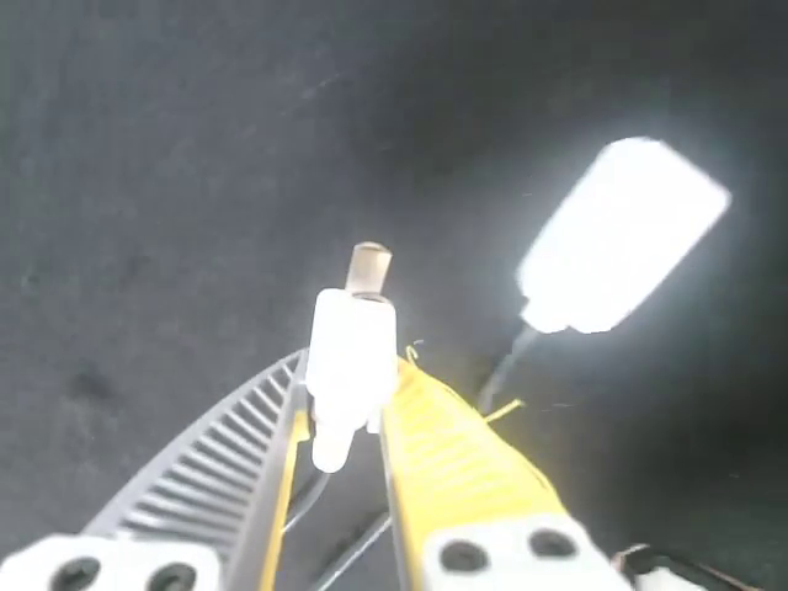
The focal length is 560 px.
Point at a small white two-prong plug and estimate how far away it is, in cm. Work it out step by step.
Location: (352, 340)
Edges: (308, 355), (396, 359)
Apparent span = √((396 − 308)² + (359 − 355)²) = 88 px
True span ≈ 1.8 cm
Distance = focal length × true span ÷ apparent span = 560 × 1.8 ÷ 88 = 11.5 cm
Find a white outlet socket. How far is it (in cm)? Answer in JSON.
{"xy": [622, 234], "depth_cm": 15.1}
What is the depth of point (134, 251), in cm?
18.4
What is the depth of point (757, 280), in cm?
16.8
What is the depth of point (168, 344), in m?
0.192
